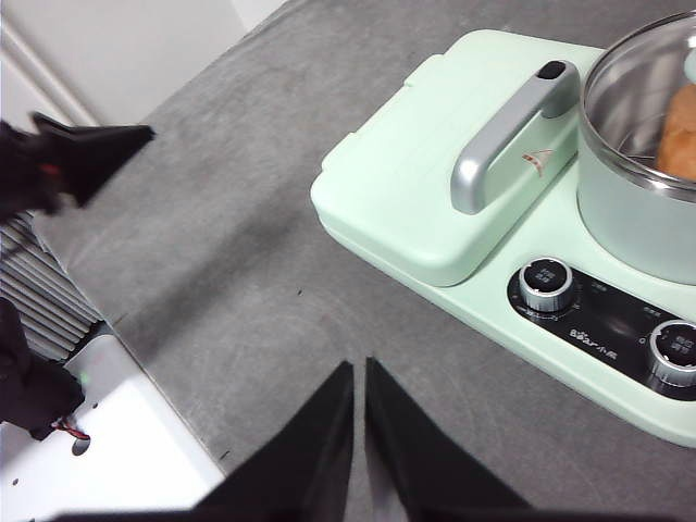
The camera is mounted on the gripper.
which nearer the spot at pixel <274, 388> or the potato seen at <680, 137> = potato seen at <680, 137>
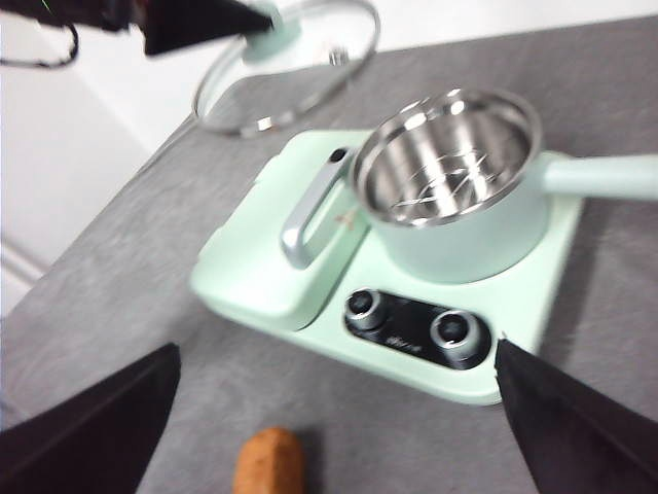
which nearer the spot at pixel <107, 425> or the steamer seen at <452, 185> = spot at pixel <107, 425>
